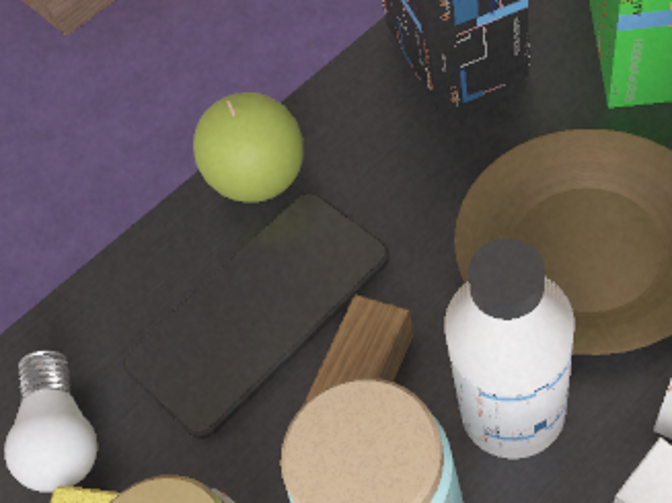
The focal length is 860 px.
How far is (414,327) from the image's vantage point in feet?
1.60

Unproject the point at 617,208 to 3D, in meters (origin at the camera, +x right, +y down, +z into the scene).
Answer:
(0.166, -0.026, 0.499)

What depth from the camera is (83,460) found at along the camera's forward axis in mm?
455

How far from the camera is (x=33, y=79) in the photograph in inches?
82.65

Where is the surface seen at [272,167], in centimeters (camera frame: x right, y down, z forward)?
(-3.7, -4.9, 51.8)

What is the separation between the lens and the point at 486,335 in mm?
346

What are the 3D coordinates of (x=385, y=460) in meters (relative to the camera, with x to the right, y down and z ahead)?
(0.018, 0.078, 0.314)

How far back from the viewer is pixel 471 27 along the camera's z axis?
521mm

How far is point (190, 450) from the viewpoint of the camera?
0.47 metres

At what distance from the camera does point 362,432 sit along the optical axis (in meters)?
0.32

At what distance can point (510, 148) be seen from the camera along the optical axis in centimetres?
54.3

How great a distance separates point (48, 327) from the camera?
538mm
